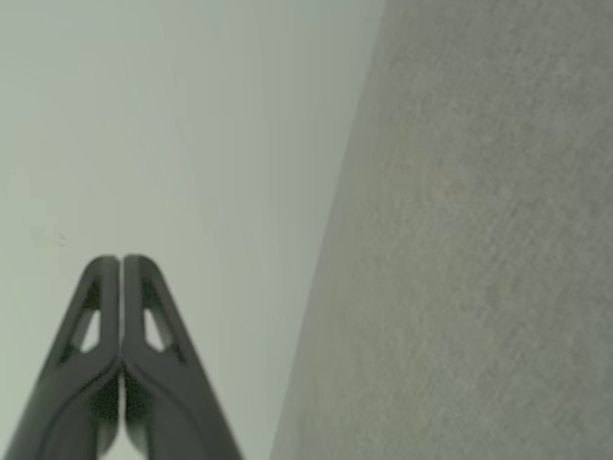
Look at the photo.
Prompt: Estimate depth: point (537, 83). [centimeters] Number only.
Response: 22.8

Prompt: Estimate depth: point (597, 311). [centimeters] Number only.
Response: 20.4

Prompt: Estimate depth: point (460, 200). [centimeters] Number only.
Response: 26.8

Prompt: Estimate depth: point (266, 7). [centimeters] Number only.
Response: 57.6

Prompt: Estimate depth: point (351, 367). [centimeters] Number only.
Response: 37.6

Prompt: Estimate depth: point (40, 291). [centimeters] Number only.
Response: 69.7

